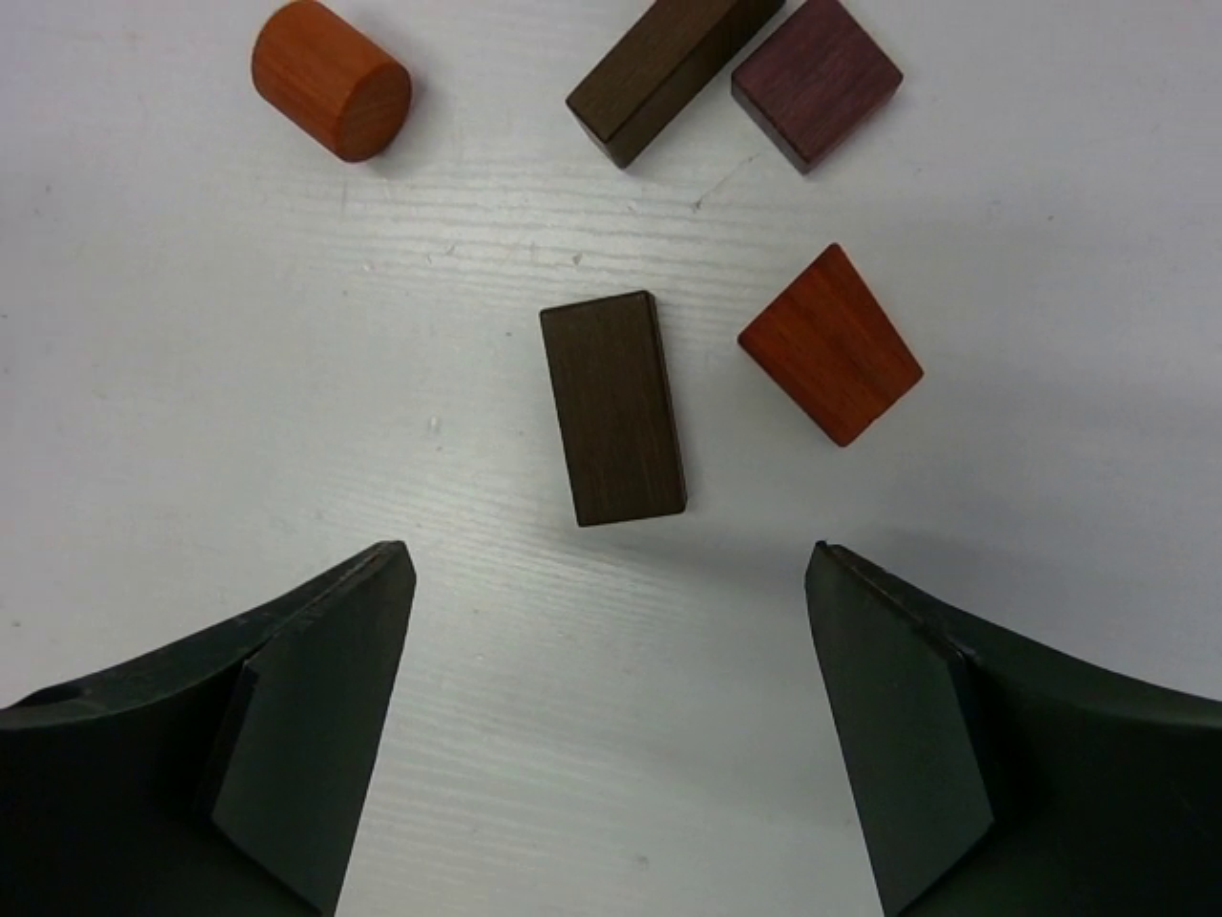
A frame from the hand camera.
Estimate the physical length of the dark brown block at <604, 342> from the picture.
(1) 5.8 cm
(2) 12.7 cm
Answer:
1
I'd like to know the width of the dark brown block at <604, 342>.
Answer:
2.9 cm.
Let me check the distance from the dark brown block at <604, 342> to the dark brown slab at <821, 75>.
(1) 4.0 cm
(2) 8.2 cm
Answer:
2
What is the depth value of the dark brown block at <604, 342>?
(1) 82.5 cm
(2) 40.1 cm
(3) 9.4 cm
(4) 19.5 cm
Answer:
4
